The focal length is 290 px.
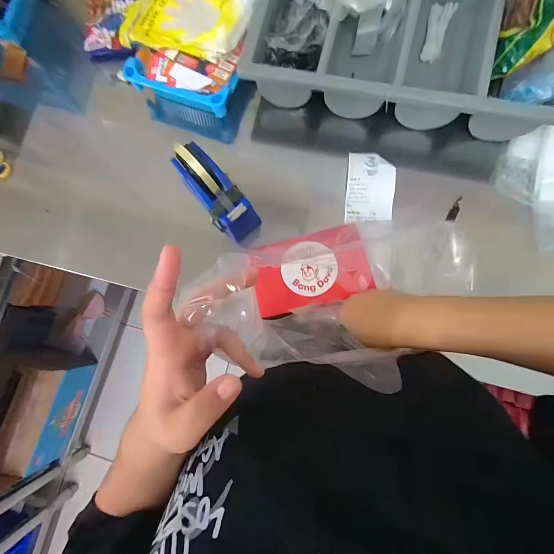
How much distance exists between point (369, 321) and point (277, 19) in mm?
531

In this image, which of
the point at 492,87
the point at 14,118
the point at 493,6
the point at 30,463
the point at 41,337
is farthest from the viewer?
the point at 41,337

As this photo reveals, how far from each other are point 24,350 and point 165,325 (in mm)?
1223

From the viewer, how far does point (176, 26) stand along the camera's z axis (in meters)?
0.507

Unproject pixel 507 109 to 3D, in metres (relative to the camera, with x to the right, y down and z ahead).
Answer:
(0.340, -0.246, 0.458)

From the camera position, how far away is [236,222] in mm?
459

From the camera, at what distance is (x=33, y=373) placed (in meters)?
0.947

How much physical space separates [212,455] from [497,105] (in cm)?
59.9

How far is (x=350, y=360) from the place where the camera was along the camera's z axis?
26.2cm

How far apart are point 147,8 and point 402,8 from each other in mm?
441

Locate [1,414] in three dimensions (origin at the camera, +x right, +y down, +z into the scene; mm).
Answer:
(-964, 482, 925)

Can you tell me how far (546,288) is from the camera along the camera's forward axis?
0.506 m

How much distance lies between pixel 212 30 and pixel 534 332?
0.621m

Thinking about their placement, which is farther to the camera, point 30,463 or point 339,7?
point 30,463

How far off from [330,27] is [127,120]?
2.134 feet

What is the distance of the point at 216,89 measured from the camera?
50.2cm

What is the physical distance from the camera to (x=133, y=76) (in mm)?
517

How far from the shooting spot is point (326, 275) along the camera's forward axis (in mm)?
434

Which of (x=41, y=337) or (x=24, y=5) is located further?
(x=41, y=337)

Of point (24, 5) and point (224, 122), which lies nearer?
point (224, 122)

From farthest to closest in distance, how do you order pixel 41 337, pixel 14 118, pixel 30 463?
1. pixel 41 337
2. pixel 30 463
3. pixel 14 118

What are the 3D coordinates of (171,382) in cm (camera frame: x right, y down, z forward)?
(-6.7, 6.7, 17.5)

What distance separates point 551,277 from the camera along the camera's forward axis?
497 millimetres
